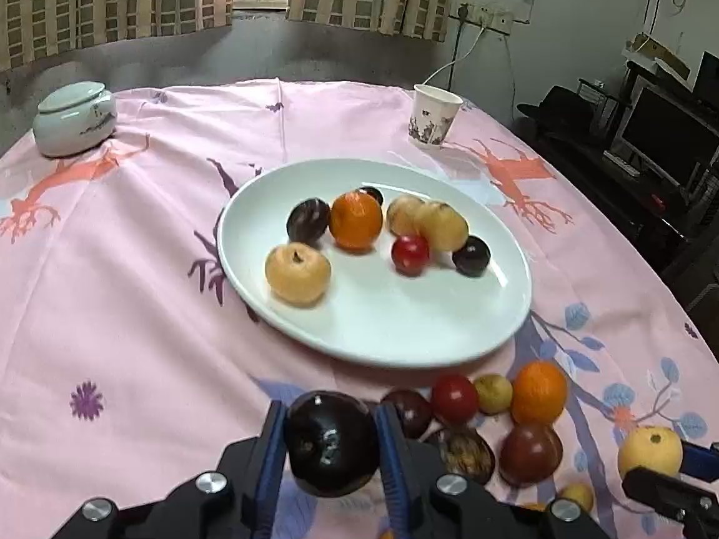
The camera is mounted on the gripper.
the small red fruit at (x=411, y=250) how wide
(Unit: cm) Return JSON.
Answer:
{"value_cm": 3.1}
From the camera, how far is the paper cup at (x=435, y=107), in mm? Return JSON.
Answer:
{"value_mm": 452}
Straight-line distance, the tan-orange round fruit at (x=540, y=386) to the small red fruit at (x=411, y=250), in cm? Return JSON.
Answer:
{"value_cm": 14.2}
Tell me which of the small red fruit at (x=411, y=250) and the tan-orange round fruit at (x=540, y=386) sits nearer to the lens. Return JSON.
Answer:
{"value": "tan-orange round fruit"}
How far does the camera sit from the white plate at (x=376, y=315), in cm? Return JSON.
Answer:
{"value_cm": 27.6}
